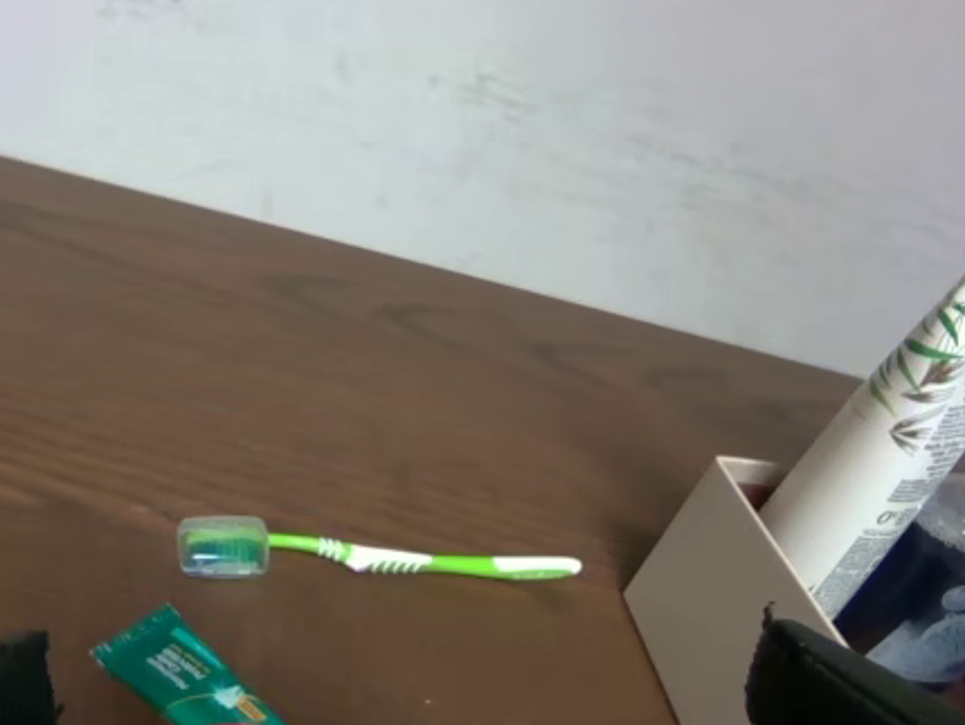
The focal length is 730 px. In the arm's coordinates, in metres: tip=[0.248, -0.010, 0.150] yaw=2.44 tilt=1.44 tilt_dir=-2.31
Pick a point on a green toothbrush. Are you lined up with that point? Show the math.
Green toothbrush: pixel (226, 541)
Spot straight below the gripper: below the picture
Offset right in the picture ≈ -0.025 m
Offset up in the picture ≈ 0.161 m
Picture right, in the arm's axes = (cos(yaw), sin(yaw)) = (cos(2.44), sin(2.44)) = (-0.764, 0.645)
Picture up, in the arm's axes = (-sin(yaw), cos(yaw)) = (-0.645, -0.764)
Move = offset right * picture right + offset up * picture up = -0.025 * (-0.764, 0.645) + 0.161 * (-0.645, -0.764) = (-0.085, -0.139) m
Target = tip + move = (0.248, -0.010) + (-0.085, -0.139) = (0.163, -0.149) m
Length of the move = sqrt((-0.085)^2 + (-0.139)^2) = 0.163 m
Lined up (within 0.02 m)? 0.163 >= 0.02, so no
